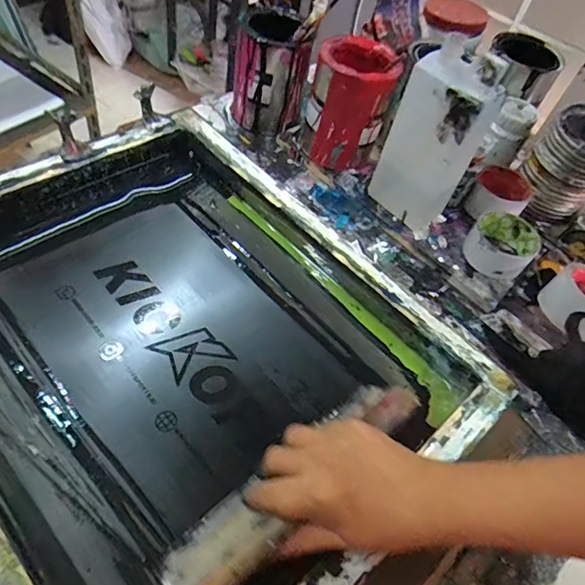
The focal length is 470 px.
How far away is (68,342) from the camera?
471 mm

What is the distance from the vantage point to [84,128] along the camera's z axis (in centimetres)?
132.2

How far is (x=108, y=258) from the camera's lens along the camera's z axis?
53.7cm

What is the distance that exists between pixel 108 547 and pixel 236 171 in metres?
0.441

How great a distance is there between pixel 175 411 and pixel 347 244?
0.887 ft

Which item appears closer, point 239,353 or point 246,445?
point 246,445

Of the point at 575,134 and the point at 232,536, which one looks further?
the point at 575,134

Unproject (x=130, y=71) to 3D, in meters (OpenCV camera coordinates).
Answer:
(-0.789, -1.077, 2.275)

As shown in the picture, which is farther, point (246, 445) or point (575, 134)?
point (575, 134)

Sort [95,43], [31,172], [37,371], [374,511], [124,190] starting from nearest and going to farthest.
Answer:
[374,511] → [37,371] → [31,172] → [124,190] → [95,43]

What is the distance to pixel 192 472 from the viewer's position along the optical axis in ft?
1.383

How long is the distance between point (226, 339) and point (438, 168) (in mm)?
321

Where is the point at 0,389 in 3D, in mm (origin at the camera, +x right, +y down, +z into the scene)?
(-271, 90, 432)

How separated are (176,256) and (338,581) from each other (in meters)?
0.374

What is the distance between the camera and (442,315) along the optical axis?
57.7cm

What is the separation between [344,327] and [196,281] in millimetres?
179

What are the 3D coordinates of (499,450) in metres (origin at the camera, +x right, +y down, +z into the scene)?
(0.215, 0.165, 0.485)

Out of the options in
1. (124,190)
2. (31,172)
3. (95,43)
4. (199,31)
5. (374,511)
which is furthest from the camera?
(95,43)

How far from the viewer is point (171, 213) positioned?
0.594 m

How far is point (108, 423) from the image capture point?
1.410 ft

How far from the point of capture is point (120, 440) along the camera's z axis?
0.424 meters

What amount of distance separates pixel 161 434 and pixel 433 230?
17.15 inches

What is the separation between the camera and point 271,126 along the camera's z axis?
2.378 feet
